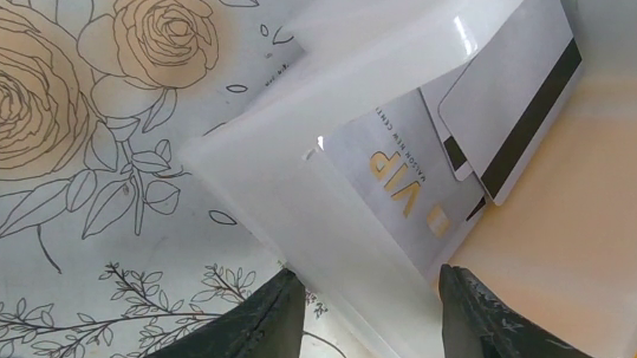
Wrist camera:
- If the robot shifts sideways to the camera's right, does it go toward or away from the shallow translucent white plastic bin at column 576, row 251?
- toward
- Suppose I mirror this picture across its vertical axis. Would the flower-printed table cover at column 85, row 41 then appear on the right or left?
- right
